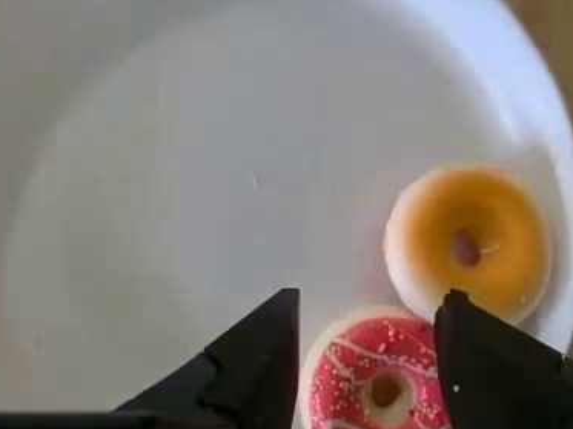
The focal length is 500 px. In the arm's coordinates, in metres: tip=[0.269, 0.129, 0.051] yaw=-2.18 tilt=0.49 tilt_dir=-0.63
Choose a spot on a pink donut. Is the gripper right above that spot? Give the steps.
Pink donut: at (374, 412)
Where the gripper would land: (363, 313)
Offset right in the picture ≈ 0.003 m
Offset up in the picture ≈ -0.029 m
Picture right, in the arm's axes = (cos(yaw), sin(yaw)) = (cos(-2.18), sin(-2.18)) = (-0.572, -0.820)
Picture up, in the arm's axes = (-sin(yaw), cos(yaw)) = (0.820, -0.572)
Move = offset right × picture right + offset up × picture up = 0.003 × (-0.572, -0.820) + (-0.029) × (0.820, -0.572) = (-0.025, 0.014) m
Target = tip + move = (0.269, 0.129) + (-0.025, 0.014) = (0.244, 0.143) m
Distance to move = √((-0.025)² + 0.014²) = 0.029 m
Lined up (within 0.02 m)? 0.029 ≥ 0.02, so no
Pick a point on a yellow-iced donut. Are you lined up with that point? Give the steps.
Yellow-iced donut: at (469, 243)
Where the gripper would land: (363, 313)
Offset right in the picture ≈ 0.032 m
Offset up in the picture ≈ 0.021 m
Picture right, in the arm's axes = (cos(yaw), sin(yaw)) = (cos(-2.18), sin(-2.18)) = (-0.572, -0.820)
Picture up, in the arm's axes = (-sin(yaw), cos(yaw)) = (0.820, -0.572)
Move = offset right × picture right + offset up × picture up = 0.032 × (-0.572, -0.820) + 0.021 × (0.820, -0.572) = (-0.001, -0.038) m
Target = tip + move = (0.269, 0.129) + (-0.001, -0.038) = (0.268, 0.091) m
Distance to move = √((-0.001)² + (-0.038)²) = 0.038 m
Lined up (within 0.02 m)? 0.038 ≥ 0.02, so no
